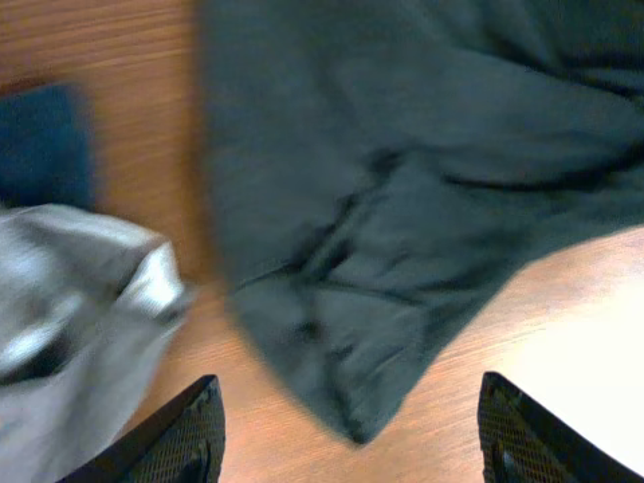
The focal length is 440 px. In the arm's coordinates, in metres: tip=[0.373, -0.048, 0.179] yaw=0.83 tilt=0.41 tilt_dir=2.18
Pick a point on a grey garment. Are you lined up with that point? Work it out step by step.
Grey garment: pixel (18, 424)
Spot straight below the gripper: (324, 278)
Error right in the picture ≈ -0.125 m
Error up in the picture ≈ -0.045 m
Picture right, in the arm's axes = (cos(yaw), sin(yaw)) = (cos(0.83), sin(0.83)) = (0.675, 0.738)
Picture up, in the arm's axes = (-sin(yaw), cos(yaw)) = (-0.738, 0.675)
Move = error right × picture right + error up × picture up = -0.125 × (0.675, 0.738) + (-0.045) × (-0.738, 0.675) = (-0.051, -0.123) m
Goal = tip + move = (0.373, -0.048) + (-0.051, -0.123) = (0.322, -0.171) m
Distance to move = √((-0.051)² + (-0.123)²) = 0.133 m
Lined up (within 0.02 m)? 0.133 ≥ 0.02, so no
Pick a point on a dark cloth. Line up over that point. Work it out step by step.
Dark cloth: pixel (14, 138)
Spot straight below the gripper: (324, 278)
Error right in the picture ≈ -0.170 m
Error up in the picture ≈ 0.080 m
Picture right, in the arm's axes = (cos(yaw), sin(yaw)) = (cos(0.83), sin(0.83)) = (0.675, 0.738)
Picture up, in the arm's axes = (-sin(yaw), cos(yaw)) = (-0.738, 0.675)
Move = error right × picture right + error up × picture up = -0.170 × (0.675, 0.738) + 0.080 × (-0.738, 0.675) = (-0.174, -0.071) m
Goal = tip + move = (0.373, -0.048) + (-0.174, -0.071) = (0.199, -0.119) m
Distance to move = √((-0.174)² + (-0.071)²) = 0.188 m
Lined up already (within 0.02 m)? 0.188 ≥ 0.02, so no
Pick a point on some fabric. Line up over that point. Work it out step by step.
Fabric: pixel (452, 134)
Spot straight below the gripper: (324, 278)
Error right in the picture ≈ 0.083 m
Error up in the picture ≈ 0.093 m
Picture right, in the arm's axes = (cos(yaw), sin(yaw)) = (cos(0.83), sin(0.83)) = (0.675, 0.738)
Picture up, in the arm's axes = (-sin(yaw), cos(yaw)) = (-0.738, 0.675)
Move = error right × picture right + error up × picture up = 0.083 × (0.675, 0.738) + 0.093 × (-0.738, 0.675) = (-0.013, 0.124) m
Goal = tip + move = (0.373, -0.048) + (-0.013, 0.124) = (0.360, 0.076) m
Distance to move = √((-0.013)² + 0.124²) = 0.125 m
Lined up already (within 0.02 m)? 0.125 ≥ 0.02, so no
